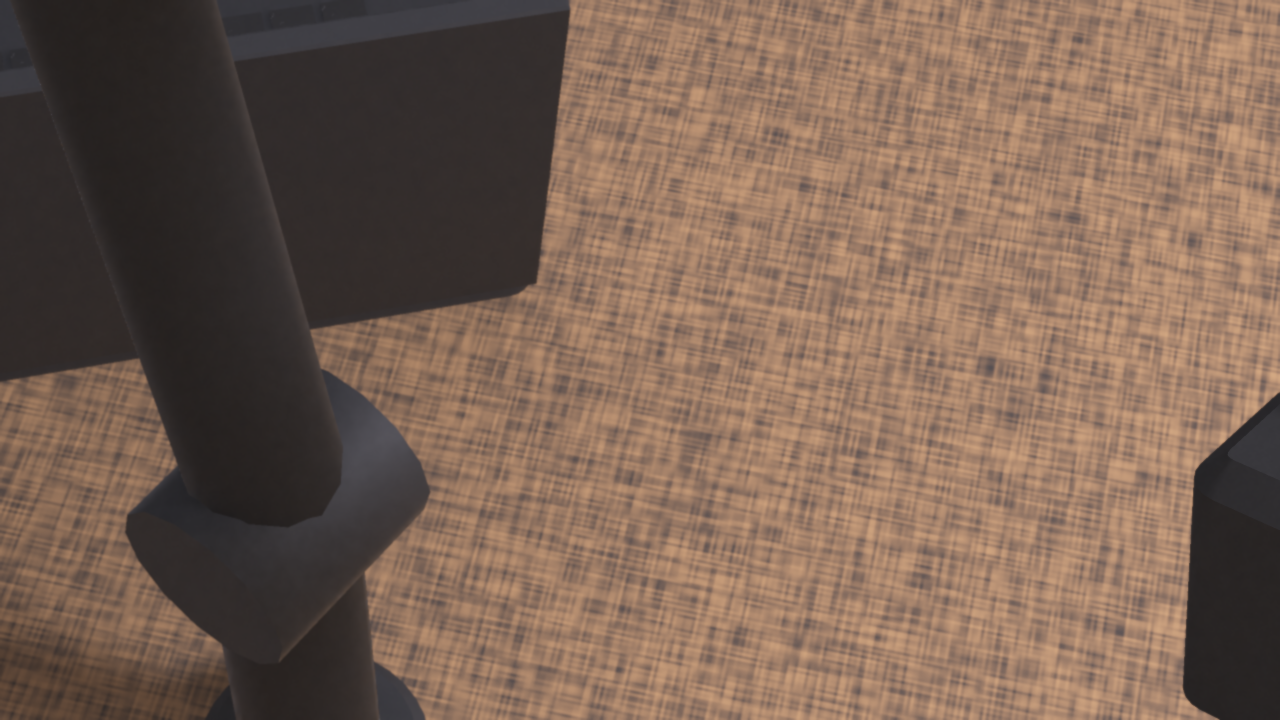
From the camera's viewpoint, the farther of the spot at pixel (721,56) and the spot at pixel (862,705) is the spot at pixel (721,56).
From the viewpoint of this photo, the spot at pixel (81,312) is ninety-five centimetres away.
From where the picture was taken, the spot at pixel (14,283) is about ninety-two centimetres away.
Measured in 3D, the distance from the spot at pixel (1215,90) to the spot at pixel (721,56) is eighteen centimetres.
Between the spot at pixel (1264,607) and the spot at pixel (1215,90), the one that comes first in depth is the spot at pixel (1264,607).
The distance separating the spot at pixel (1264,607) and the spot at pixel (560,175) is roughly sixty-two centimetres.
